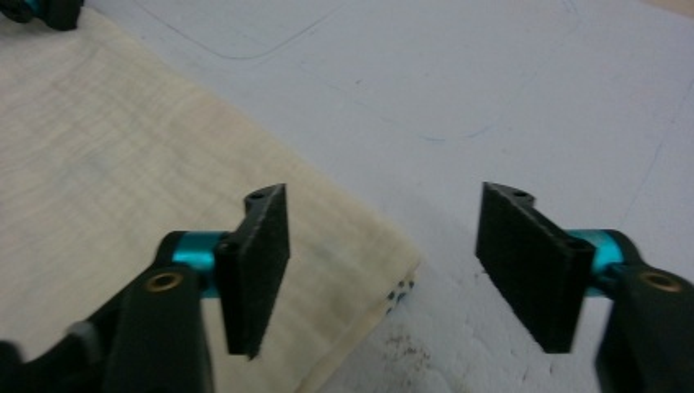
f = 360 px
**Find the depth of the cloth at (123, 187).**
Roughly 16.9 cm from the viewpoint.

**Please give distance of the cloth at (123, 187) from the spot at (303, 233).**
Straight line: 9.6 cm.

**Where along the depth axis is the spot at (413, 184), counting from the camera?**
Its depth is about 16.7 cm.

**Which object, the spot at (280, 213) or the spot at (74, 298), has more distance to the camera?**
It would be the spot at (74, 298).

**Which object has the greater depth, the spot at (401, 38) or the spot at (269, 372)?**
The spot at (401, 38), it's more distant.

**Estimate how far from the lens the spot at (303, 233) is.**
The depth is 13.9 cm.

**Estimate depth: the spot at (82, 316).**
The spot at (82, 316) sits about 13.6 cm away.

